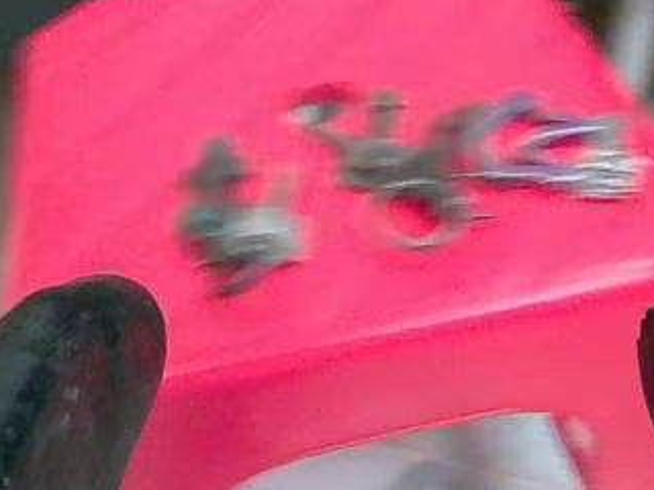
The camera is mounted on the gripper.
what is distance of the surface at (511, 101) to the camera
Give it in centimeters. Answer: 33.2
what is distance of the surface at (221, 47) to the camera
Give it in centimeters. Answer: 39.0
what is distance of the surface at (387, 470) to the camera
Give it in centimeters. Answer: 73.4
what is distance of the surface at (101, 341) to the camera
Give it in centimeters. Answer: 8.1
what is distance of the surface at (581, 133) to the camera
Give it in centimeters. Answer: 31.6
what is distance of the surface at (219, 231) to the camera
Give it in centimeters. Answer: 28.4
